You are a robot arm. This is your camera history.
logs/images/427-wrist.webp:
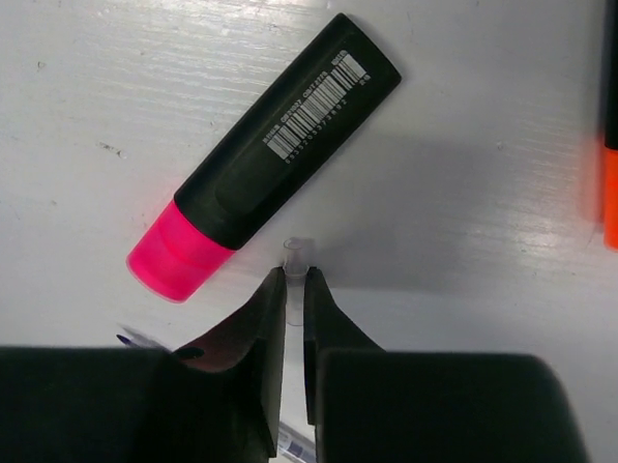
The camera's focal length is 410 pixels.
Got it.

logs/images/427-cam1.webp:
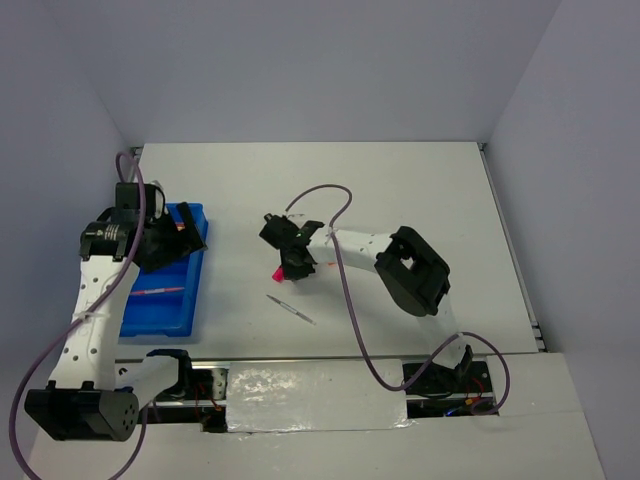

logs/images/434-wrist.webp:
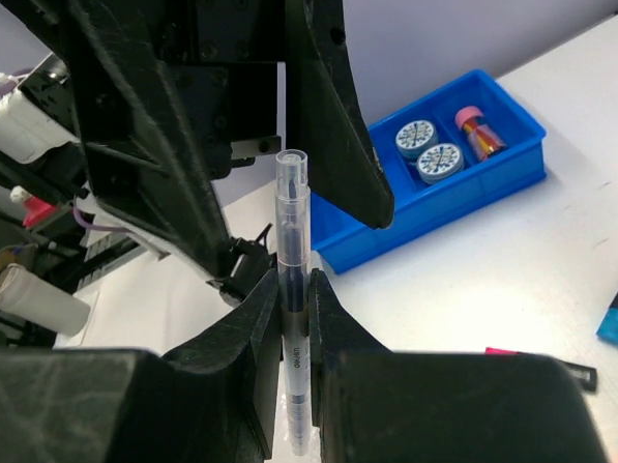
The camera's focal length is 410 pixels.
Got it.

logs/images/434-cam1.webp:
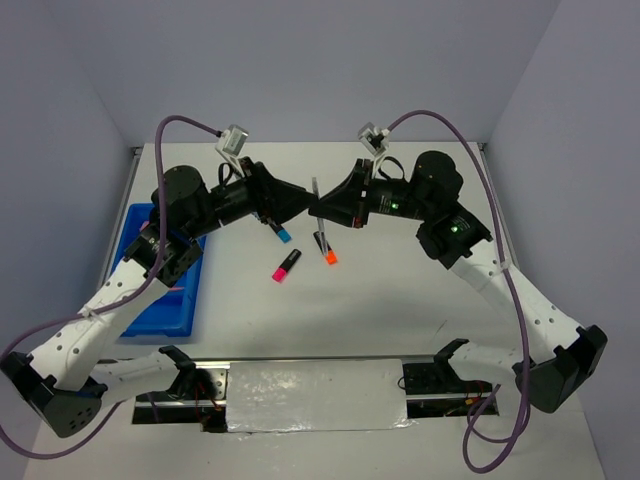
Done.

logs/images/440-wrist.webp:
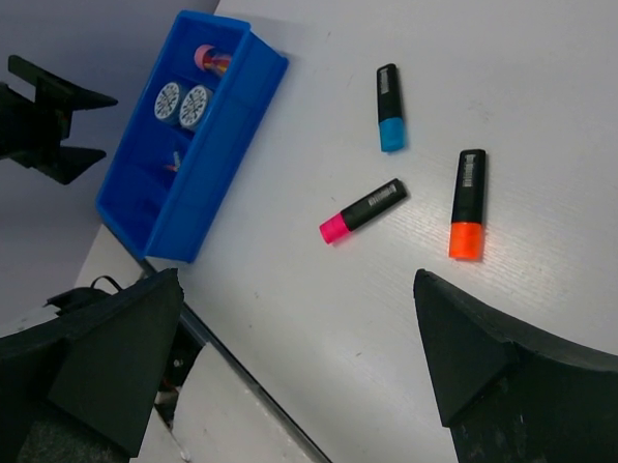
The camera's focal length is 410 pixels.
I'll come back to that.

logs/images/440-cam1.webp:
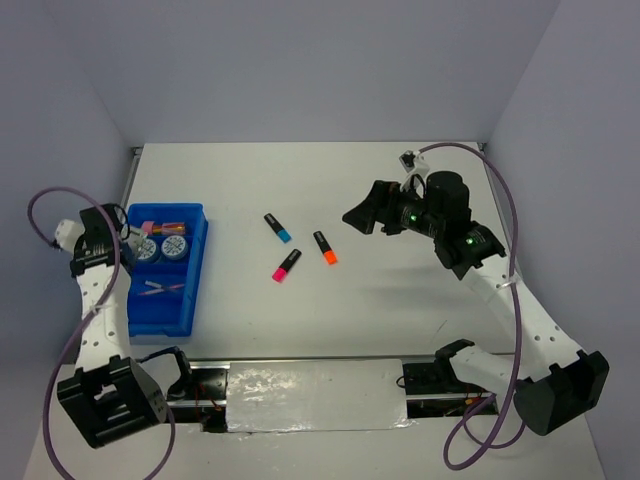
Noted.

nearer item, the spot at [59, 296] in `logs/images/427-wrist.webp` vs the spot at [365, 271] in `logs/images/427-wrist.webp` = The spot at [365, 271] in `logs/images/427-wrist.webp`
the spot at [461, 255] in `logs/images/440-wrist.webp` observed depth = 14 inches
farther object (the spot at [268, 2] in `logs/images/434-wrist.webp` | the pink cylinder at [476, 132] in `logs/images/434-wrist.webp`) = The pink cylinder at [476, 132] in `logs/images/434-wrist.webp`
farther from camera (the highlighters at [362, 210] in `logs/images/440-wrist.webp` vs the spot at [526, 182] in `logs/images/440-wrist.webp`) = The highlighters at [362, 210] in `logs/images/440-wrist.webp`
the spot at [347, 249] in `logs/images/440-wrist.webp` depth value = 18 inches
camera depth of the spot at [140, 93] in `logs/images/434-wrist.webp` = 5 inches
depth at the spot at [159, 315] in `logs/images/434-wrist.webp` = 31 inches
